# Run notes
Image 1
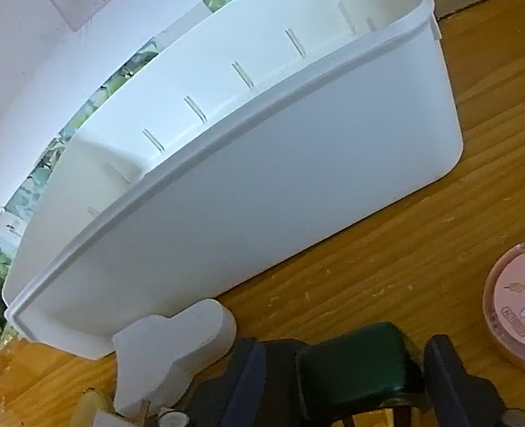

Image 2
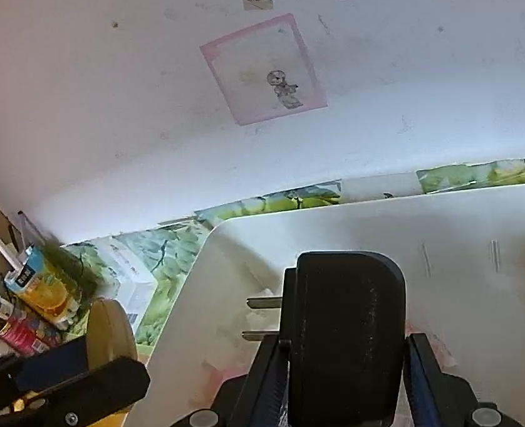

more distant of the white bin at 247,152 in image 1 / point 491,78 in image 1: point 491,78 in image 1
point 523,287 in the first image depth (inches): 4.1
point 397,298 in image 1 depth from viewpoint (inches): 5.9
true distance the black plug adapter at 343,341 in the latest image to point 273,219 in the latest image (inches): 9.9
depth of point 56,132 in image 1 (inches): 15.6
